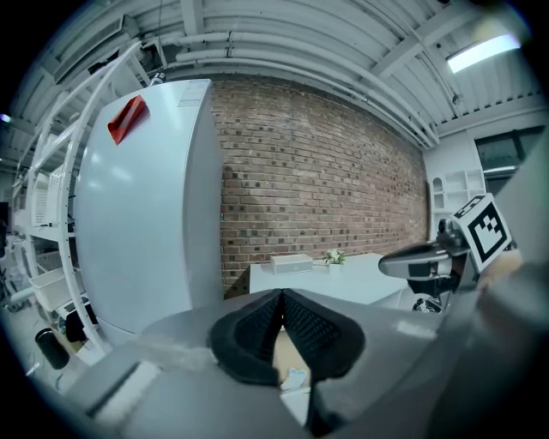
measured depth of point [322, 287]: 57 centimeters
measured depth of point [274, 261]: 74 centimeters
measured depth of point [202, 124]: 30 centimeters
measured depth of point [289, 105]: 93 centimeters
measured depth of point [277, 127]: 91 centimeters
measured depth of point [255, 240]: 90 centimeters
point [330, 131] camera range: 102 centimeters
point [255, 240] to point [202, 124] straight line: 73 centimeters
